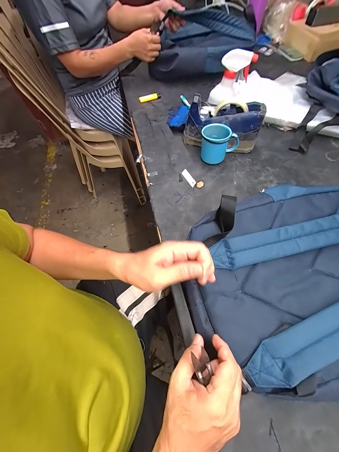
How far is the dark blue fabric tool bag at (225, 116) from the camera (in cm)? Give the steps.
Edge pixels: (187, 117), (260, 129)
Real span ≈ 20.8 cm
Span in pixels = √((260 - 187)² + (129 - 117)²) = 74 px
Focal length ≈ 180 px
Distance = focal length × real span / span in pixels = 180 × 20.8 / 74 = 50.6 cm
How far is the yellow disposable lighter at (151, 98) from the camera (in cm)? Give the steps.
Edge pixels: (138, 100), (160, 95)
Real span ≈ 8.2 cm
Span in pixels = √((160 - 138)² + (100 - 95)²) = 23 px
Distance = focal length × real span / span in pixels = 180 × 8.2 / 23 = 64.2 cm
